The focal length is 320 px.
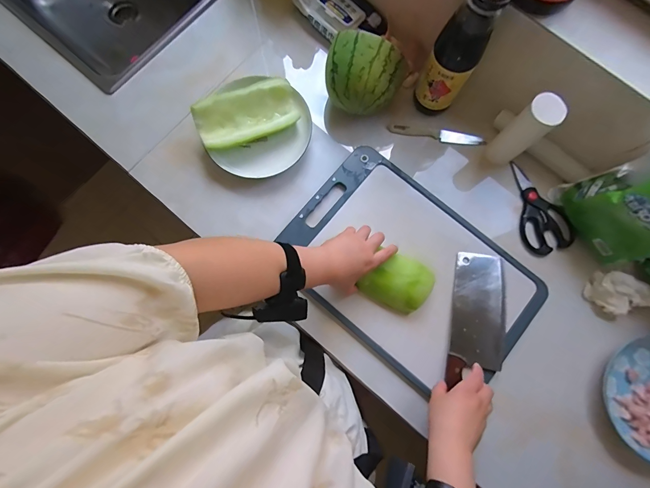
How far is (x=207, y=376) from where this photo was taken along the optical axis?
218mm

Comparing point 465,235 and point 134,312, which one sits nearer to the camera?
point 134,312

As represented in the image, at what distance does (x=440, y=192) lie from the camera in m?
0.619

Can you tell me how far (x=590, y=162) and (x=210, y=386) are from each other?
709 millimetres

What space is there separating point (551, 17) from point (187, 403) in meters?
0.646

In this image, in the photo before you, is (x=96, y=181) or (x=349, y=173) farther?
(x=96, y=181)

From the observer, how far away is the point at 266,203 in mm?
608

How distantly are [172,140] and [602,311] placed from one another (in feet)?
2.768

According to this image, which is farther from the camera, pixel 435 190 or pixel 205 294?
pixel 435 190

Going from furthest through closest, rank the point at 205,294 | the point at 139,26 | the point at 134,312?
the point at 139,26
the point at 205,294
the point at 134,312

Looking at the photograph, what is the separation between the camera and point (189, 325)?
0.281 m

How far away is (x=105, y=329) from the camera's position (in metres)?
0.223

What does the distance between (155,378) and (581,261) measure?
0.686 metres

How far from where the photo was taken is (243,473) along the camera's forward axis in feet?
0.577

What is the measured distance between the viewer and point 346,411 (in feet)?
1.338

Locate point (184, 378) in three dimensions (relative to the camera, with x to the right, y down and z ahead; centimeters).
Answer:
(-8.5, 8.2, 19.6)

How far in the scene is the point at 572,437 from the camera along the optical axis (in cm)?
55.0

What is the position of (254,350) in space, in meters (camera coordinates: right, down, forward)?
(-0.067, 0.103, 0.311)

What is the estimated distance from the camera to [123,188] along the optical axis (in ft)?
4.155

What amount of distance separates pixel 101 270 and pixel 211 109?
0.416 metres

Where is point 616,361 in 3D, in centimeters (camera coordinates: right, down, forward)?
(49.9, 20.2, 55.4)

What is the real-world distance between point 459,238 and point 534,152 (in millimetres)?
260

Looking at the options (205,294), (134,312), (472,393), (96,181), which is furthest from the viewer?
(96,181)
